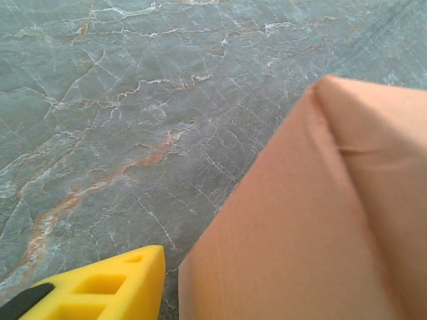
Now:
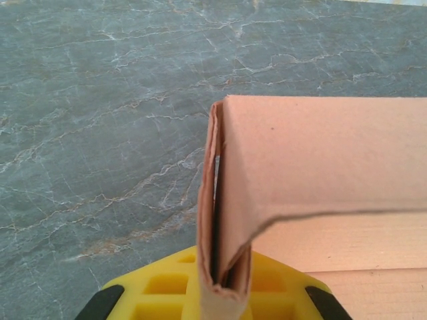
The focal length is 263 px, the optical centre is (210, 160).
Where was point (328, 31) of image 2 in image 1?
out of view
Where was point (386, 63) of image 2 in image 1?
[301, 11]
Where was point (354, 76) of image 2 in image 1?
[267, 26]
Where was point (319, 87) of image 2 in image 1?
[224, 41]
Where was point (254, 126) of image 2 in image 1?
moved
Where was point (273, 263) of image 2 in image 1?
moved
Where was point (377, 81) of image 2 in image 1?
[293, 33]
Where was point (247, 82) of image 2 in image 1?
[116, 32]
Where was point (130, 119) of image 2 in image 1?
out of view
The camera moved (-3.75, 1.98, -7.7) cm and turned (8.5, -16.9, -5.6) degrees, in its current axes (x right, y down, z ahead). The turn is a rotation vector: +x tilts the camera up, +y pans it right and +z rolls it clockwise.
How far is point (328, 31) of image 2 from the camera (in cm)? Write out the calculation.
In image 1: out of view, so can't triangulate
Depth ≈ 32.4 cm
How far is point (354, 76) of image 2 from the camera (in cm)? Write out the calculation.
In image 1: (267, 26)
Lens distortion: small
Without the rotation = (267, 26) rotated by (-8.5, 16.9, 5.6) degrees = (362, 70)
Disparity in x = 362 - 354 = 8 px, too small to triangulate
Depth ≈ 28.6 cm
